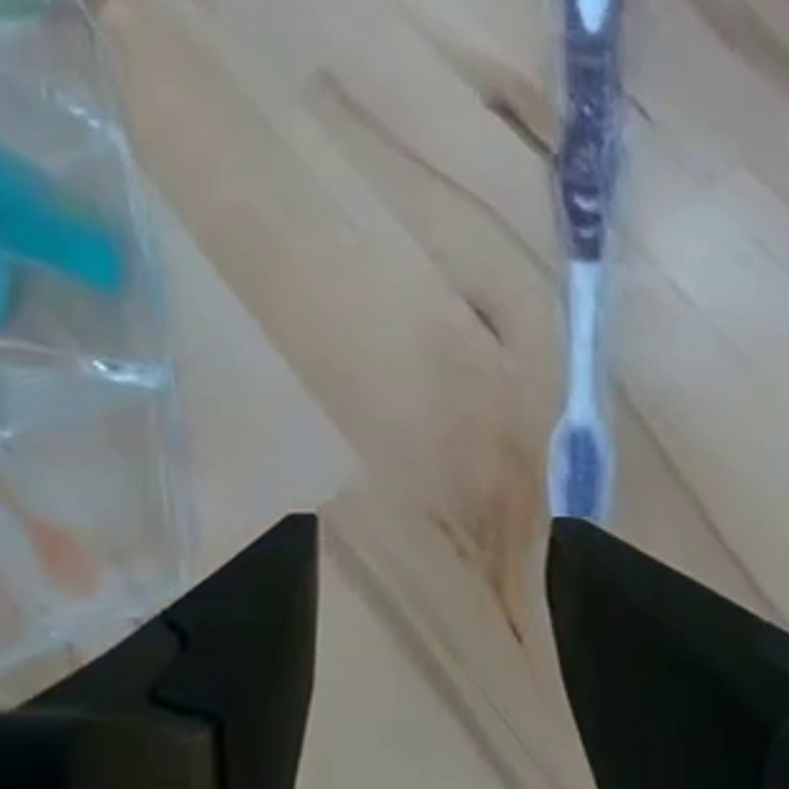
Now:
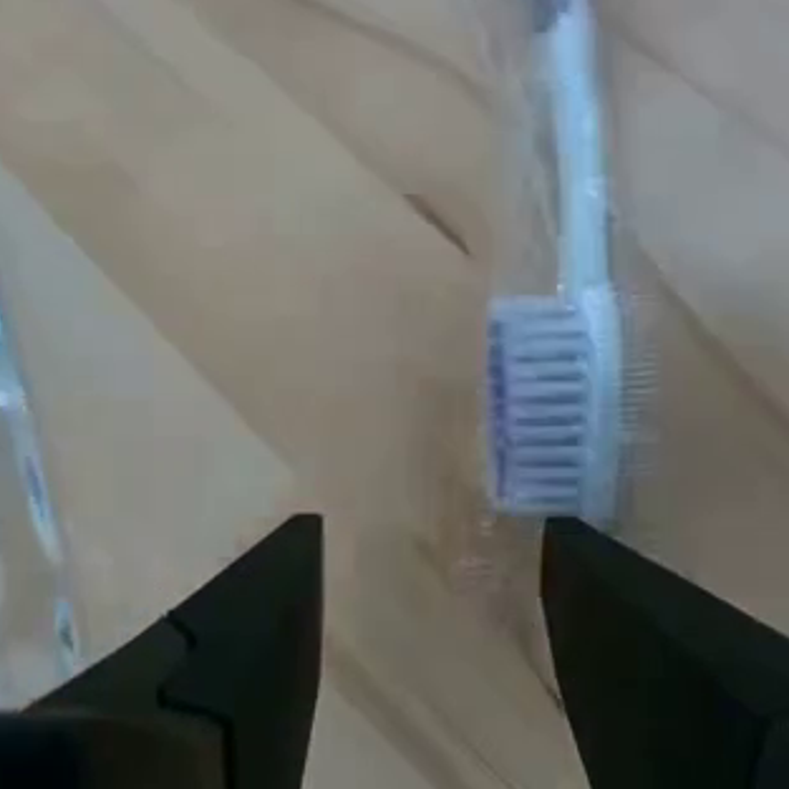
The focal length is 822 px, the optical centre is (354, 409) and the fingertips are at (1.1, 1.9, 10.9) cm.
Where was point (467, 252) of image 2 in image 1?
[501, 342]
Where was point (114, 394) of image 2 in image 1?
[243, 392]
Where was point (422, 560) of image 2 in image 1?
[442, 533]
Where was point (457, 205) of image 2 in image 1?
[501, 314]
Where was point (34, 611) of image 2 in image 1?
[159, 535]
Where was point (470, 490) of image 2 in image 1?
[481, 492]
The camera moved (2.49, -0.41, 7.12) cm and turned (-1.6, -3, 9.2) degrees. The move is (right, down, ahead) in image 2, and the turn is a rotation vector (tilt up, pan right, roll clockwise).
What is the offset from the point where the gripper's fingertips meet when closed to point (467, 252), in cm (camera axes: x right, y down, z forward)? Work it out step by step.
In image 1: (501, 342)
Lens distortion: small
With the camera's turn undone = (501, 342) rotated by (1.6, 3, -9.2) degrees = (532, 292)
Parallax in x = 532 - 467 = 65 px
Pixels from centre = 532 - 354 = 178 px
Depth = (focal length · move right - pixels from centre · move ahead) / parallax = (822 · 2.49 - 178 · 7.12) / 65 = (2046.78 - 1267.36) / 65 = 779.42 / 65 = 12.0 cm
Right of the camera = (x - centre x) · depth / focal length = (467 - 354) · 12.0 / 822 = 1.6 cm
Down from the camera = (y - centre y) · depth / focal length = (252 - 409) · 12.0 / 822 = -2.3 cm
Offset = (right, down, depth) - fingertips = (1.6, -2.3, 12.0) - (1.1, 1.9, 10.9) = (0.5, -4.2, 1.1) cm
If I closed now, would that point be between the fingertips? no
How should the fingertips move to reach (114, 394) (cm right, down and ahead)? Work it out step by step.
In image 1: (243, 392)
Lens distortion: small
With the camera's turn undone = (243, 392) rotated by (1.6, 3, -9.2) degrees = (283, 384)
Parallax in x = 283 - 114 = 169 px
Pixels from centre = 283 - 354 = -71 px
Depth = (focal length · move right - pixels from centre · move ahead) / parallax = (822 · 2.49 - (-71) · 7.12) / 169 = (2046.78 - (-505.52)) / 169 = 2552.3 / 169 = 15.1 cm
Right of the camera = (x - centre x) · depth / focal length = (114 - 354) · 15.1 / 822 = -4.4 cm
Down from the camera = (y - centre y) · depth / focal length = (394 - 409) · 15.1 / 822 = -0.3 cm
Offset = (right, down, depth) - fingertips = (-4.4, -0.3, 15.1) - (1.1, 1.9, 10.9) = (-5.5, -2.2, 4.2) cm
If I closed now, would that point be between the fingertips? no
